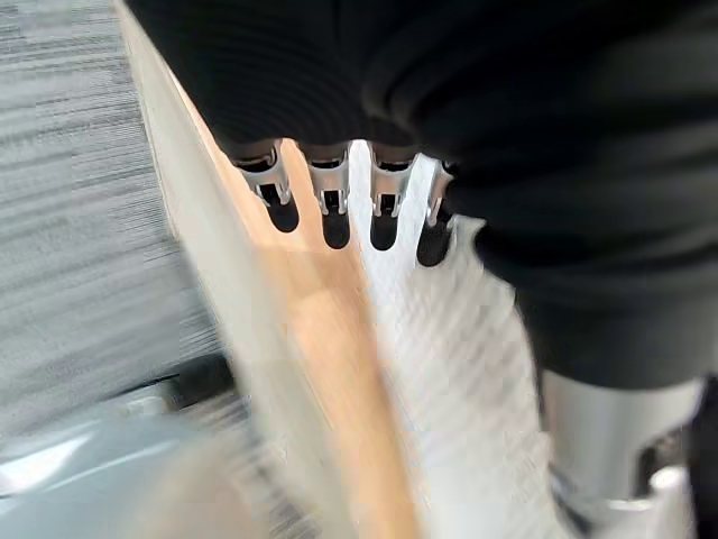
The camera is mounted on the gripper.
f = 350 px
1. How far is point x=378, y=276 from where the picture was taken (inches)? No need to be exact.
9 inches
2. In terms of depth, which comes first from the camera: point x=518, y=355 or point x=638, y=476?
point x=638, y=476
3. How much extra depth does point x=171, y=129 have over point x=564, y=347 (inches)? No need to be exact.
6 inches
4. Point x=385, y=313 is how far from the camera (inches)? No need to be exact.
10 inches
